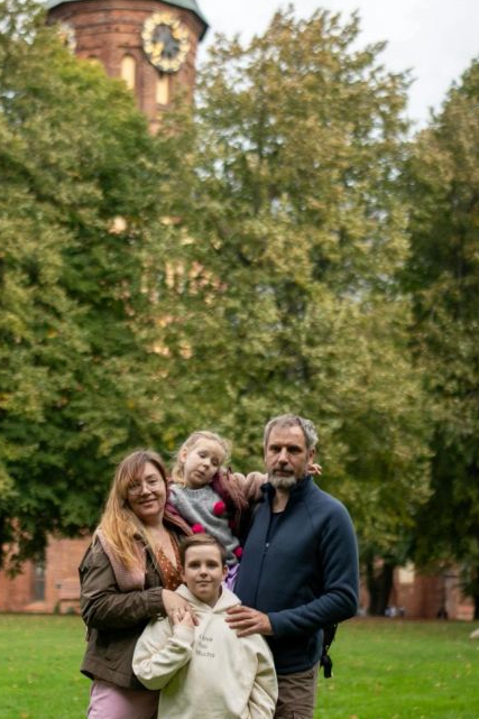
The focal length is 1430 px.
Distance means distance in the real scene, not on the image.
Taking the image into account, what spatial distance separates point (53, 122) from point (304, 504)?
1164 inches

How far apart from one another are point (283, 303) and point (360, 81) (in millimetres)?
6349

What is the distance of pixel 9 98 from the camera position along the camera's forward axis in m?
35.0

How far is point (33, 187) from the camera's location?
3457 centimetres

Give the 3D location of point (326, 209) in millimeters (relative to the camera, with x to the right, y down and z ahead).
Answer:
(2050, -3540, 33746)

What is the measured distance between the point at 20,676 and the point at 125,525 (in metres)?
10.8

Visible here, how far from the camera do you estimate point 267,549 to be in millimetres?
6951

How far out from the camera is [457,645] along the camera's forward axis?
26604 mm

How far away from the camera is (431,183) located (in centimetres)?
3762

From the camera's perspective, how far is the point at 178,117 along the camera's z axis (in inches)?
1428

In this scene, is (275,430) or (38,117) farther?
(38,117)

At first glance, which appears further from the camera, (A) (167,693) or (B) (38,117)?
(B) (38,117)

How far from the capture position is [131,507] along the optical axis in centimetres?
686

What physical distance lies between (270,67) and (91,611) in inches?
1168

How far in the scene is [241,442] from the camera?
3147 centimetres

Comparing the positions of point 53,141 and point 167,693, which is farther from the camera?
point 53,141

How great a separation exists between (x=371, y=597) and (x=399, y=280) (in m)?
17.3

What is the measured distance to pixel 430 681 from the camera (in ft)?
57.7

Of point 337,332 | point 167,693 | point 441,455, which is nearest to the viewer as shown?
point 167,693

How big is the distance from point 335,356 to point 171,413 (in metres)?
4.17

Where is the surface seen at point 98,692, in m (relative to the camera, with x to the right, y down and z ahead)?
(-0.68, 1.59, 6.79)

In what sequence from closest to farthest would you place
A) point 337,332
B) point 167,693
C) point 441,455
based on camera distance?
1. point 167,693
2. point 337,332
3. point 441,455

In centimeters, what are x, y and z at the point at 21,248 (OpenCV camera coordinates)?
(-493, -252, 3207)
